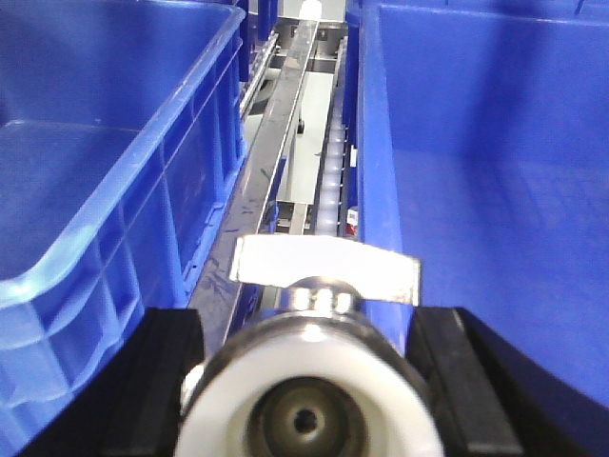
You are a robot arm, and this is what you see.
- what is distance of the point at (x=272, y=109) to the camera
A) 1.16 m
B) 0.62 m
- B)
- Is the point at (x=114, y=144) out past 1 m from the camera?
A) No
B) Yes
- A)
- Estimate the distance from the camera to the point at (x=360, y=182).
A) 0.14 m
B) 0.25 m
- B)
- distance from camera to the point at (x=98, y=338)?
A) 0.23 m
B) 1.08 m
C) 0.50 m
- A)
- Between the point at (x=471, y=99) and the point at (x=114, y=144), what's the distance?
A) 0.64 m
B) 0.17 m
C) 0.41 m
D) 0.26 m
- C)
